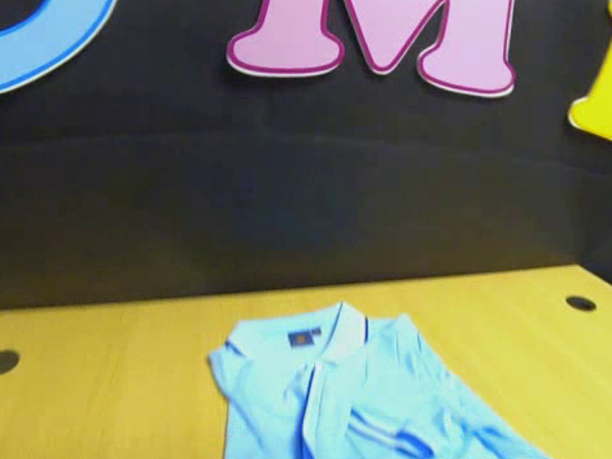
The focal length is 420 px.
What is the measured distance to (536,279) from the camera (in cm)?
61.9

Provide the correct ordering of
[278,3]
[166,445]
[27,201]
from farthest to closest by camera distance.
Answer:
[27,201] → [278,3] → [166,445]

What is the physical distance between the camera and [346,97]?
429 mm

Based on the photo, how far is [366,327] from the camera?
475 millimetres

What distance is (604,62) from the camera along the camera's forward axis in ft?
1.508

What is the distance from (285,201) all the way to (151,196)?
6.10 inches

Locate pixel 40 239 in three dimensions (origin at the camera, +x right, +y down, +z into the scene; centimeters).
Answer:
(-32.5, -0.1, 43.7)

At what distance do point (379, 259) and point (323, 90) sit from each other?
277 millimetres

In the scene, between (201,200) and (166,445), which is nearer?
(166,445)

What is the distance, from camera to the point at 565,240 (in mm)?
621

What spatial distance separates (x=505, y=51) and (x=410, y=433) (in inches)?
19.31

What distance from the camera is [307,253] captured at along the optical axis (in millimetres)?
540

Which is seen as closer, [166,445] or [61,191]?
[166,445]

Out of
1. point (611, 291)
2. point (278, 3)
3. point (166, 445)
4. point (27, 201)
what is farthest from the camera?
point (611, 291)

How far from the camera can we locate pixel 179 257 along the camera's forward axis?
1.658ft

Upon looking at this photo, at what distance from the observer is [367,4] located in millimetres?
375

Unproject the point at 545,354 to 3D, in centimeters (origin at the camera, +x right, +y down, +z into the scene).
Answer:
(28.0, 16.1, 41.5)

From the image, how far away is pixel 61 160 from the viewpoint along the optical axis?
0.389m

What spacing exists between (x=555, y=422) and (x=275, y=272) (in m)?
0.394

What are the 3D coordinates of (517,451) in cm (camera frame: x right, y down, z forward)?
(16.9, 20.1, 26.2)

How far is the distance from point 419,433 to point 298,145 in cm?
34.3

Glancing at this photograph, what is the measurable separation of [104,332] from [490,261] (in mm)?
573

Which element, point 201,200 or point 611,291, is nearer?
point 201,200
